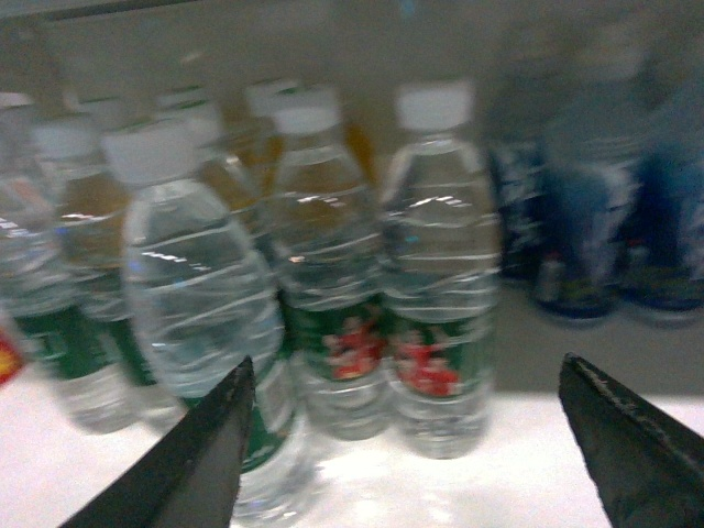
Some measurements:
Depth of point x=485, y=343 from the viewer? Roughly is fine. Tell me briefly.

Point x=485, y=343 lies at roughly 24 cm from the camera.

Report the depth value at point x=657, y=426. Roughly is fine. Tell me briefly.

The image puts point x=657, y=426 at a depth of 7 cm.

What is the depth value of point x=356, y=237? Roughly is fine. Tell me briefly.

The camera sees point x=356, y=237 at a depth of 23 cm.

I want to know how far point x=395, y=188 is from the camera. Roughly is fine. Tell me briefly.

Point x=395, y=188 sits 22 cm from the camera.

